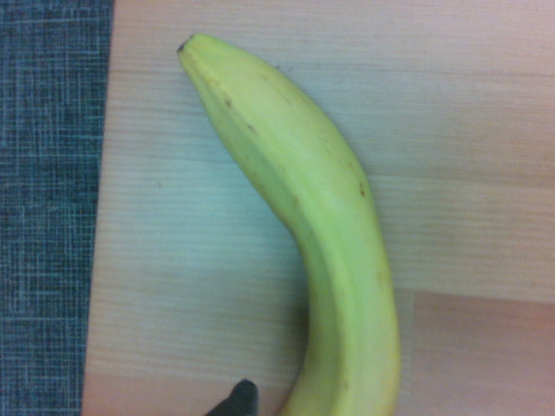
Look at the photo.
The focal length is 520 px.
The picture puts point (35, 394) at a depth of 653 mm.
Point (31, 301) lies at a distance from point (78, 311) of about 57 mm.
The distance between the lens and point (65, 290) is 652 mm.
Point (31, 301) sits 648 mm from the camera.
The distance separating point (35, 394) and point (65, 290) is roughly 134 mm.
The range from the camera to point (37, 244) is 642 mm.
